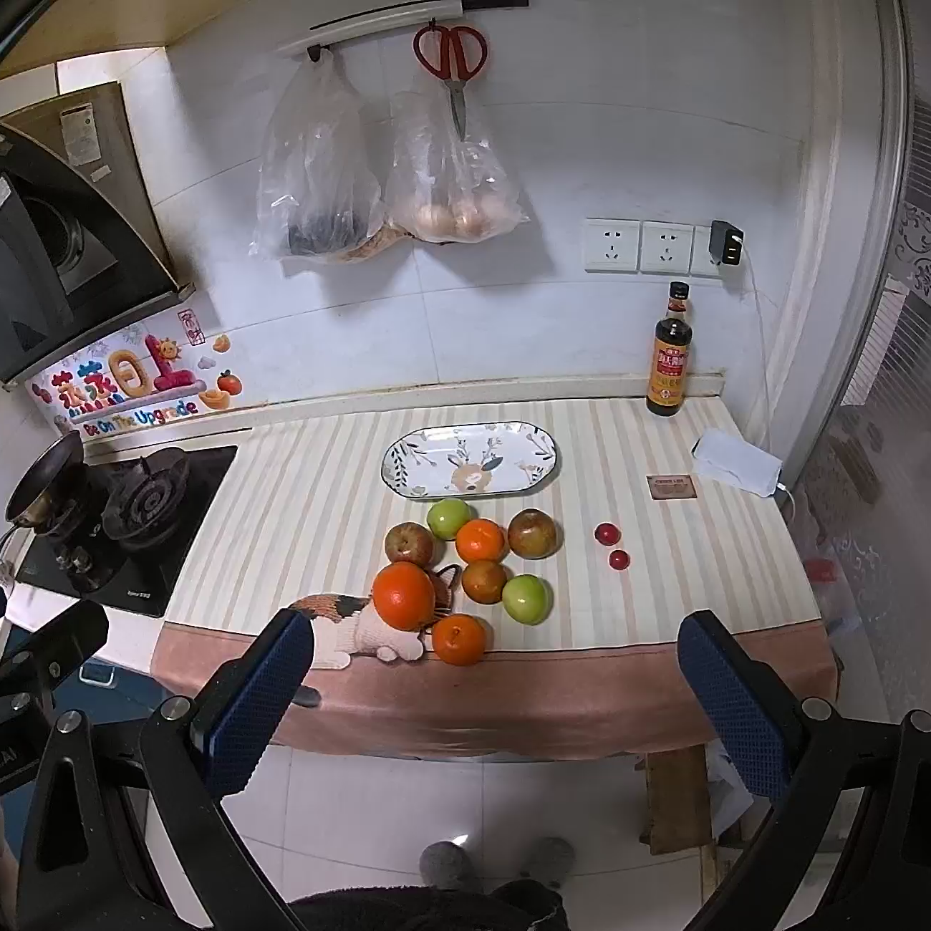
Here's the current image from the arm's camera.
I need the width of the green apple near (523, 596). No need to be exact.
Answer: Around 5 centimeters.
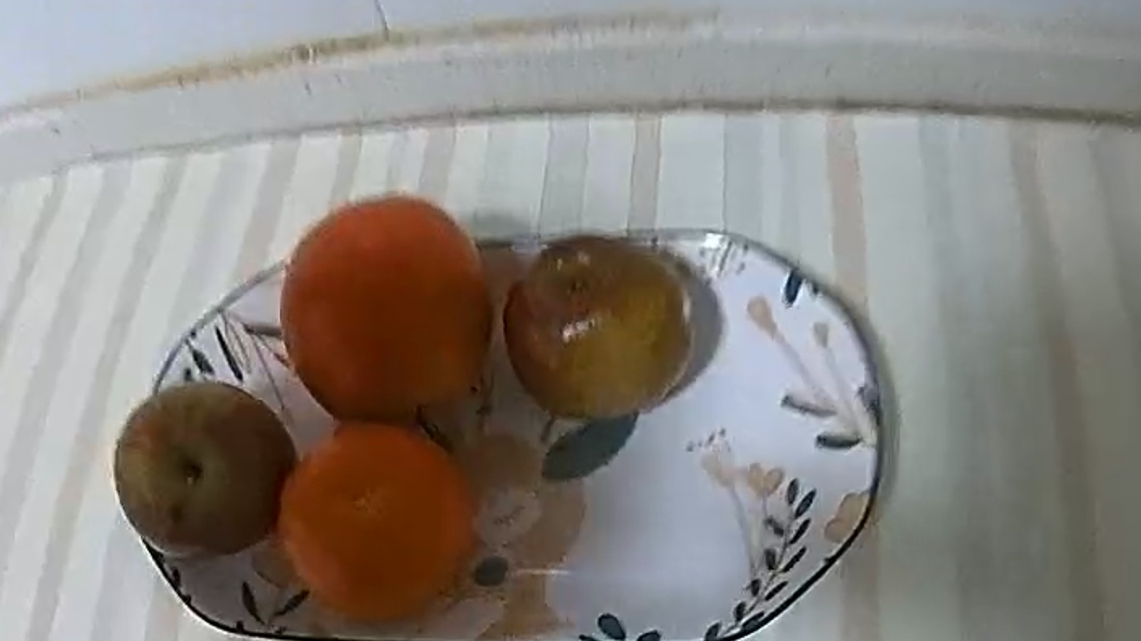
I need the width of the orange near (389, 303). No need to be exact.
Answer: Around 7 centimeters.
